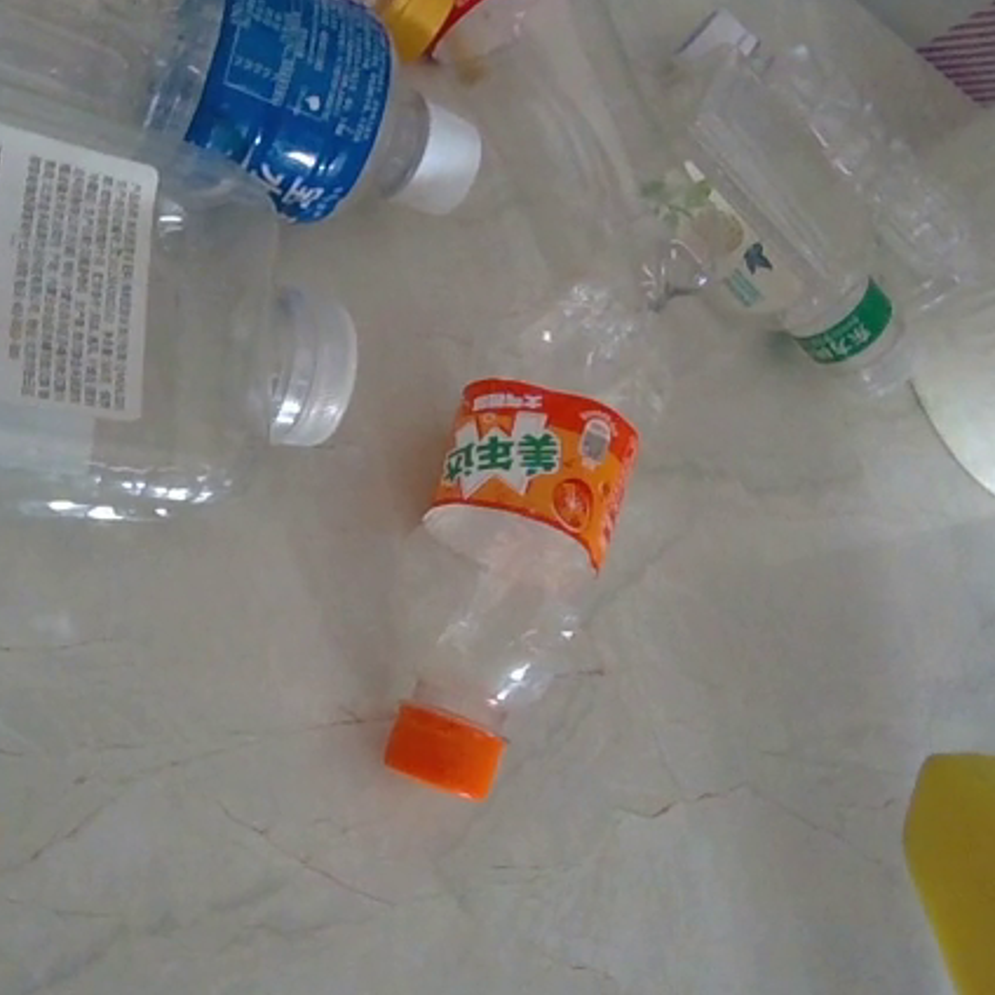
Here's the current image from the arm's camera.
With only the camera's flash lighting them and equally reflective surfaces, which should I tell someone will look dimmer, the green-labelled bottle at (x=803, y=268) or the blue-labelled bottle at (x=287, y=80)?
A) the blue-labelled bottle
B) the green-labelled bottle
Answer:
B
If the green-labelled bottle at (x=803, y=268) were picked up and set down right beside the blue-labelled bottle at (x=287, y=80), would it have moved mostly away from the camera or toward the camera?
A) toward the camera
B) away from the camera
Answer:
A
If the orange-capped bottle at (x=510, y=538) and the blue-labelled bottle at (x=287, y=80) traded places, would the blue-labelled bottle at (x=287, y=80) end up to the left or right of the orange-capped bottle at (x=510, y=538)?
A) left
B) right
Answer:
B
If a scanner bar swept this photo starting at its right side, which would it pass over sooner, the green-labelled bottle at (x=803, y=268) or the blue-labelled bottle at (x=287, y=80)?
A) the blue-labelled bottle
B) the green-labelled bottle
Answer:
B
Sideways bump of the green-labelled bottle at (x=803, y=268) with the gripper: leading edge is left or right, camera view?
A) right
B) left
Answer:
A
